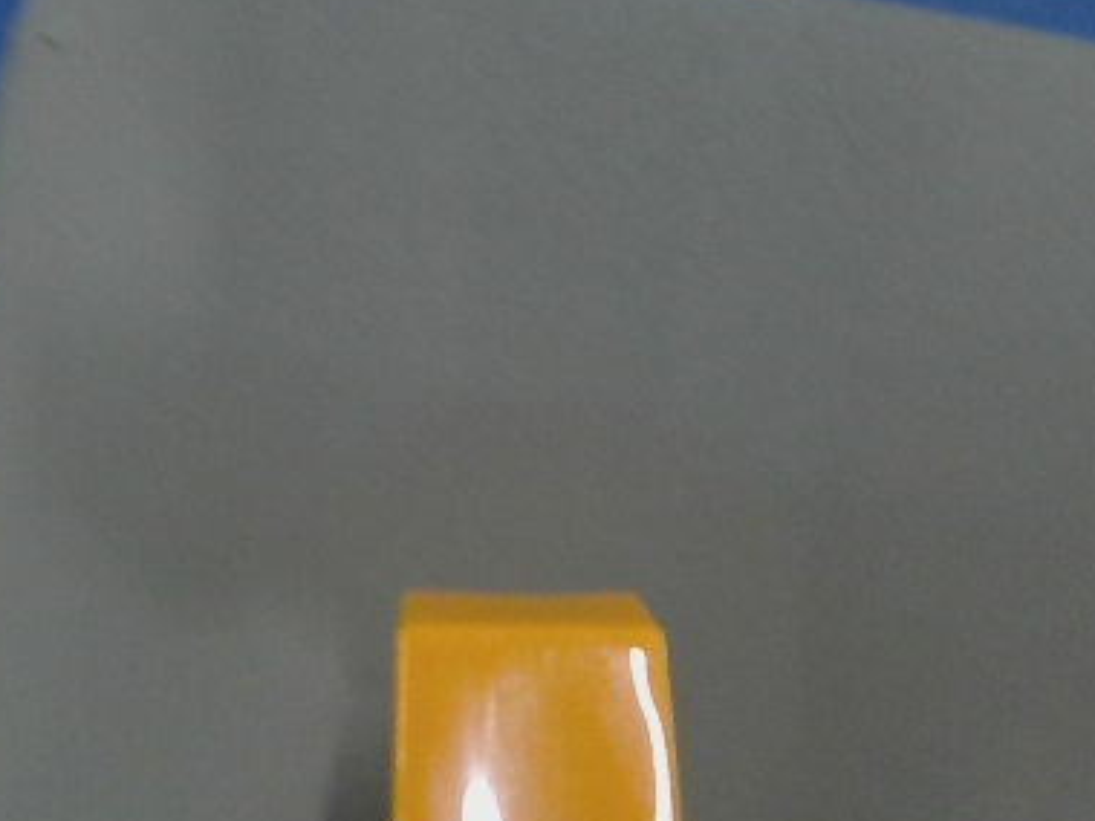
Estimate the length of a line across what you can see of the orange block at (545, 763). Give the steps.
True size ~ 3.1 cm
Endpoints: (394, 763), (674, 763)
Apparent size = 674 - 394 = 280 px
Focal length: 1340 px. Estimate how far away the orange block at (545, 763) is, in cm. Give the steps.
Distance from the camera = focal length * true size / apparent size = 1340 * 3.1 / 280 = 14.8 cm
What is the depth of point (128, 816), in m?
0.213
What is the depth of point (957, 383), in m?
0.214
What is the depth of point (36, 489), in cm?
21.8
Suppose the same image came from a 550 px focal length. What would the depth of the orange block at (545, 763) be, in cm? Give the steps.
Distance from the camera = focal length * true size / apparent size = 550 * 3.1 / 280 = 6.1 cm
